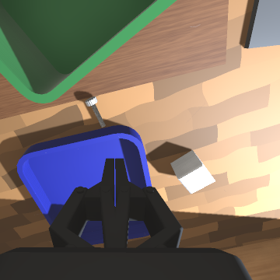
depth reading for the bolt at (95, 109) = 22.5 cm
farthest of the spot at (228, 250) and the block at (191, 172) = The spot at (228, 250)
the tray at (82, 170) depth from viewpoint = 27.5 cm
